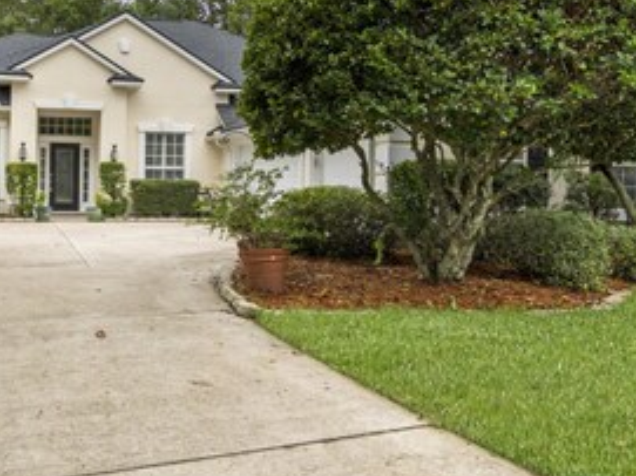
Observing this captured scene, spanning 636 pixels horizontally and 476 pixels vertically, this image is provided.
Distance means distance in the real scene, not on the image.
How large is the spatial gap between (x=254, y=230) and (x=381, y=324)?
7.22 ft

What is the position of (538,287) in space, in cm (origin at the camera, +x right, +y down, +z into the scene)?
(233, 51, 879)

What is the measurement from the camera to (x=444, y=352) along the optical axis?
231 inches

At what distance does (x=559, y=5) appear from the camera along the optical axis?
719 centimetres

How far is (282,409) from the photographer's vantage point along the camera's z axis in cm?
459

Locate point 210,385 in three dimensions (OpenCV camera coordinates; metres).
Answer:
(-0.74, 0.98, 4.97)

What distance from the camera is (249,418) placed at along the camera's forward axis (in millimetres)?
4398

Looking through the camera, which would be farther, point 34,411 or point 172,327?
point 172,327

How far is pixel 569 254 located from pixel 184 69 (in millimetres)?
14685

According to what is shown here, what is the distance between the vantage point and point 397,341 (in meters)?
6.11

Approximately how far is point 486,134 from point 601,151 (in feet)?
6.92

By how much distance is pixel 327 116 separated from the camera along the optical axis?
7.55m

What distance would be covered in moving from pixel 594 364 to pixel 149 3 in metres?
35.7

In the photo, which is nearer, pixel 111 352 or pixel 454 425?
pixel 454 425

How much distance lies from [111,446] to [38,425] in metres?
0.53

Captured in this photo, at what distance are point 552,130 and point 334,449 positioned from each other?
4948 millimetres

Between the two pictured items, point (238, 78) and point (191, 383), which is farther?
point (238, 78)

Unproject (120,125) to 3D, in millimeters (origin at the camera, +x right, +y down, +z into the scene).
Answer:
(-5455, -3113, 19745)

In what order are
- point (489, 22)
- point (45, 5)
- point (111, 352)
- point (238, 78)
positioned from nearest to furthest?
point (111, 352) → point (489, 22) → point (238, 78) → point (45, 5)

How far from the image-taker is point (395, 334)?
635 cm

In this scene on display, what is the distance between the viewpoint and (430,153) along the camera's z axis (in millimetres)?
8176

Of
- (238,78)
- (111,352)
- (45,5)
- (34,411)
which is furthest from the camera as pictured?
(45,5)

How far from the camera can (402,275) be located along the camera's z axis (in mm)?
9201
